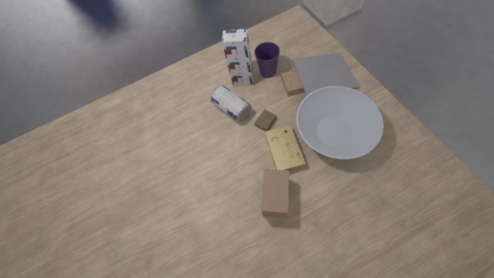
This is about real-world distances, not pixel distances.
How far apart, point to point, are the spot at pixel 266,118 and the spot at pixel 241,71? 6 in
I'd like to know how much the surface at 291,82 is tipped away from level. 0°
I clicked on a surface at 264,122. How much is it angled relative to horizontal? 1°
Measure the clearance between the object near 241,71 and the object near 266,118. 4 in
